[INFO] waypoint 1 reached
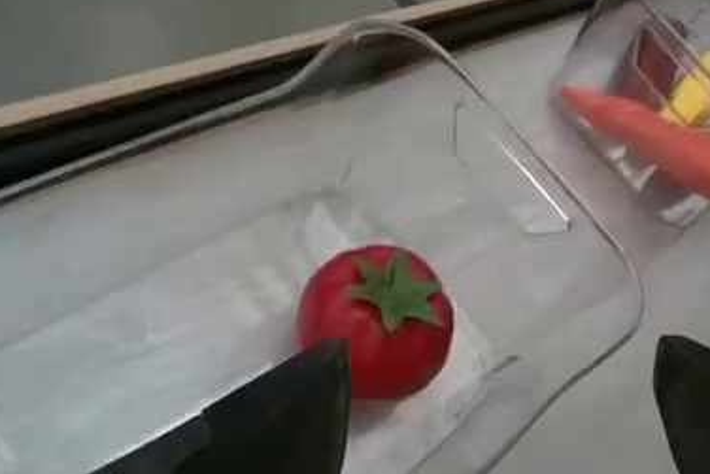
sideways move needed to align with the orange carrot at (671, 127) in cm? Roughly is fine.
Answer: 14 right
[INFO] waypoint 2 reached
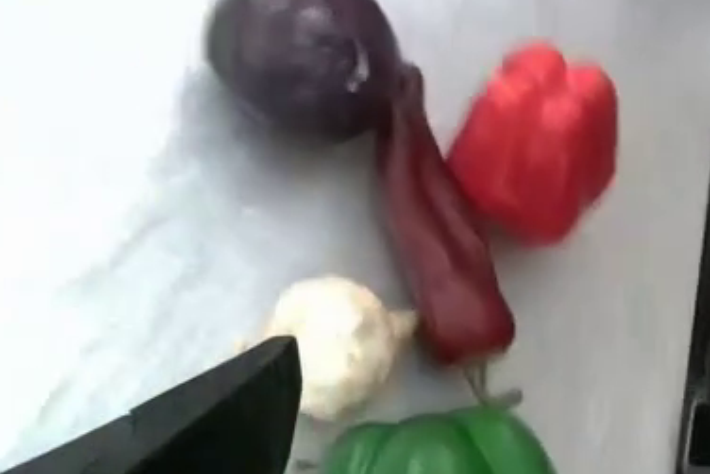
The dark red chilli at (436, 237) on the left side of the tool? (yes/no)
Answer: yes
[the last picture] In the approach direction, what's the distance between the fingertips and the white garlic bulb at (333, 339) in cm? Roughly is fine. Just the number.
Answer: 7
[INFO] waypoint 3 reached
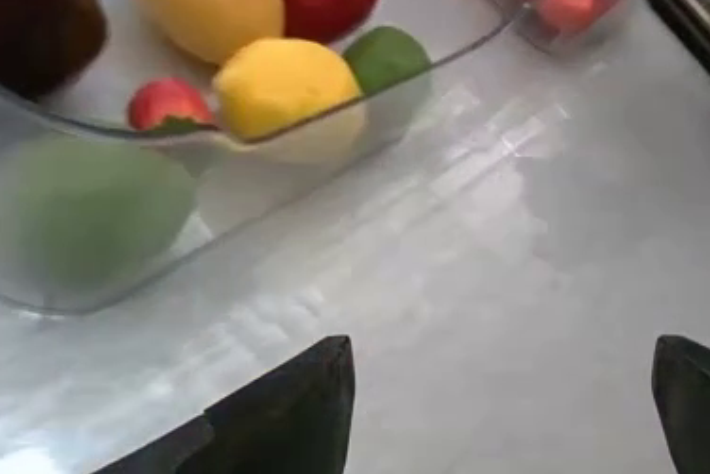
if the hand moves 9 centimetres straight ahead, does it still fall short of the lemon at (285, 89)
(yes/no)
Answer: yes
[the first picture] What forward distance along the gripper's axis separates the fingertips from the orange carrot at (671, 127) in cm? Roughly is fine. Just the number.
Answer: 33
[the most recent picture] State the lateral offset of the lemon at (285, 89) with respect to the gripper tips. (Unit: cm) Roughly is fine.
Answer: 8 left
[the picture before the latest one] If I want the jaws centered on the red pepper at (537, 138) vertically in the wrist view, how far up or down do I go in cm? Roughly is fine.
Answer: 2 up
